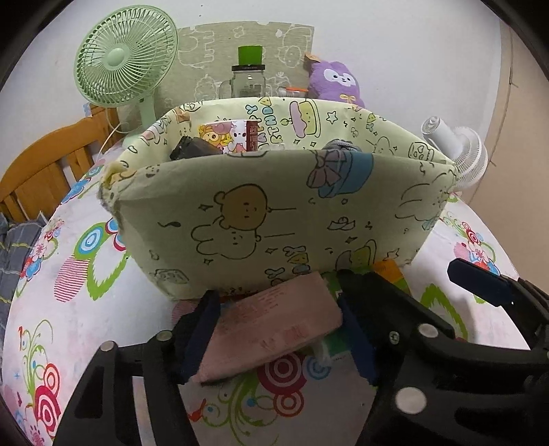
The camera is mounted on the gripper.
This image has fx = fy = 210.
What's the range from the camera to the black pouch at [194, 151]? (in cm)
12.3cm.
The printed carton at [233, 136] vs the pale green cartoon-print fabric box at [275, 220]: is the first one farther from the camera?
Yes.
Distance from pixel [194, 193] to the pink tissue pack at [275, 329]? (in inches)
3.0in.
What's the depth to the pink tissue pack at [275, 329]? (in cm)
10.2cm.
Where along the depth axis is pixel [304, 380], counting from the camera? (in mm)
102mm.
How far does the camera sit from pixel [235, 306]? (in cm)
11.7cm.
